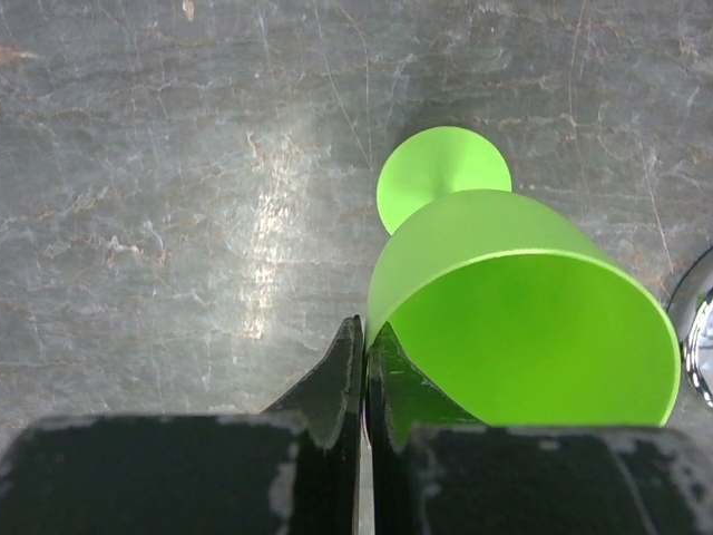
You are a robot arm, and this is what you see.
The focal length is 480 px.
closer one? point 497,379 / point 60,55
point 497,379
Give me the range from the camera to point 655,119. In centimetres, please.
28.7 cm
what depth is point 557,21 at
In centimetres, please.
27.2 cm
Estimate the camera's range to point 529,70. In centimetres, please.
28.0 cm
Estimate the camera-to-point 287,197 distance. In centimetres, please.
30.5 cm
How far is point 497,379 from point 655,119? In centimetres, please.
22.1 cm
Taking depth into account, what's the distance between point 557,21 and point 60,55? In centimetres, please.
28.7 cm
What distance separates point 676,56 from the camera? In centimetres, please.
27.6 cm
